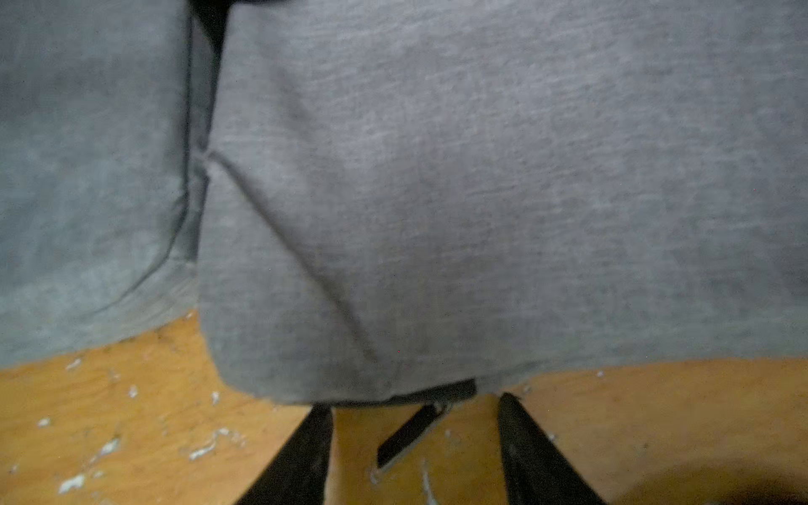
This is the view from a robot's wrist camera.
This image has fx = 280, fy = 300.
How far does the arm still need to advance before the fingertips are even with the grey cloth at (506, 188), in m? 0.020 m.
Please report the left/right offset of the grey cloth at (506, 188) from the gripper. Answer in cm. Right: 3.0 cm.
